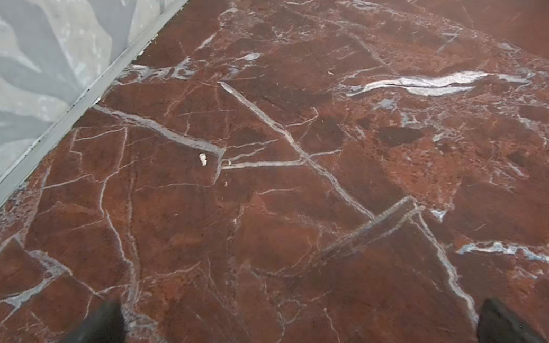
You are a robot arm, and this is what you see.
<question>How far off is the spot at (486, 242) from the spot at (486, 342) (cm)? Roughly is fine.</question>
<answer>About 10 cm apart.</answer>
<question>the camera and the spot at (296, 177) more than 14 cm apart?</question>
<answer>Yes</answer>
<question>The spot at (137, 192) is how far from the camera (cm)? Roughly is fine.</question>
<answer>That's 22 cm.</answer>
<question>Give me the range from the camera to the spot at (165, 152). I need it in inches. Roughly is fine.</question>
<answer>The camera is 9 in from the spot at (165, 152).</answer>
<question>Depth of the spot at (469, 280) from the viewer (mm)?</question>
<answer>The spot at (469, 280) sits about 170 mm away.</answer>
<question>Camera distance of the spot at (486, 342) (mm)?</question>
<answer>Roughly 93 mm.</answer>
